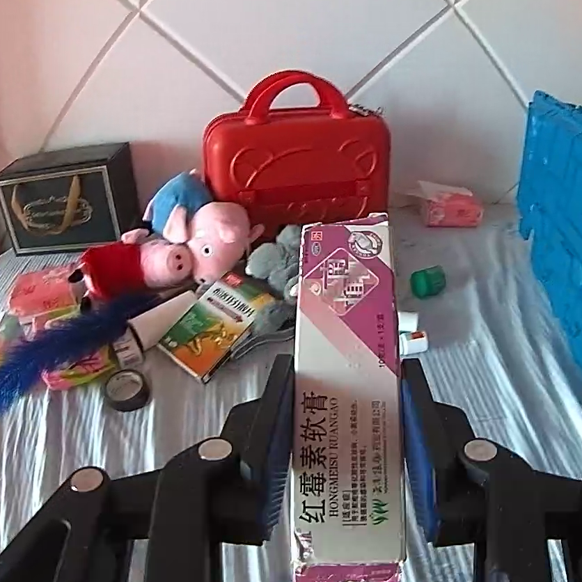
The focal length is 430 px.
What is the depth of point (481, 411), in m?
0.45
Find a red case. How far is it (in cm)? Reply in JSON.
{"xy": [296, 161], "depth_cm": 61.7}
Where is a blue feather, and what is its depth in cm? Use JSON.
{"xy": [46, 353], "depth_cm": 39.9}
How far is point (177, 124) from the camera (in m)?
0.74
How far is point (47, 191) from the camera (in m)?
0.63
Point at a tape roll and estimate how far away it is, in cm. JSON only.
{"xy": [128, 390], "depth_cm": 43.9}
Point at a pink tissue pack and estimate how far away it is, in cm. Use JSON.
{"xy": [448, 207], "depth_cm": 80.8}
